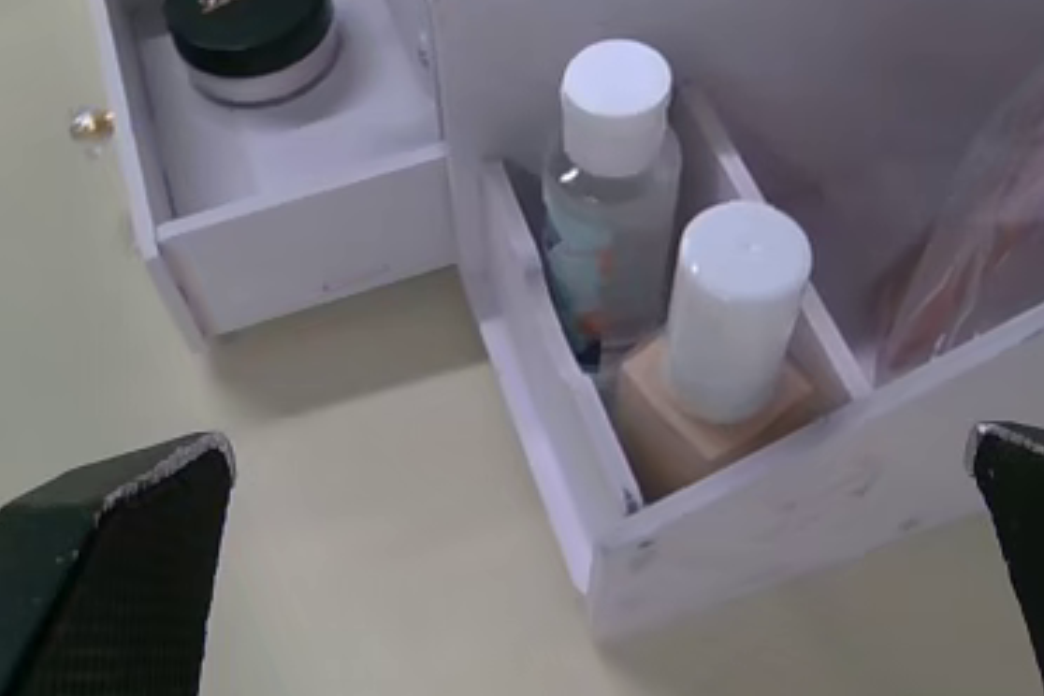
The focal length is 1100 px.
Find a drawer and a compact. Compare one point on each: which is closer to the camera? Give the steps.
Drawer: pixel (270, 211), depth ≈ 31.0 cm
Compact: pixel (245, 7), depth ≈ 36.4 cm
Comparison: 31.0 < 36.4
Closer: drawer
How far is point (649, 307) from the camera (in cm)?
28.7
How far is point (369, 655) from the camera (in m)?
0.295
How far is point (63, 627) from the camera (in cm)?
6.5
